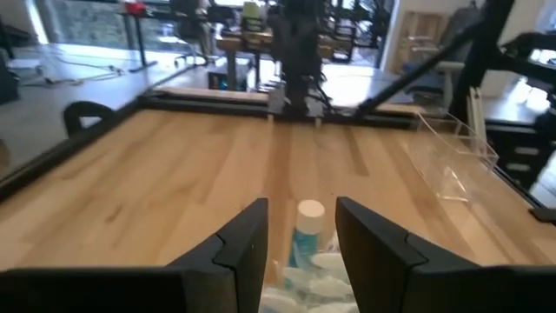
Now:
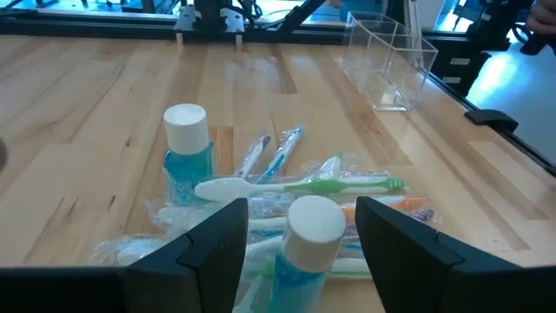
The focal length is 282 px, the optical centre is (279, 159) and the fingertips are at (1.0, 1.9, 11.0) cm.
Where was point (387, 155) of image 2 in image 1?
[449, 240]
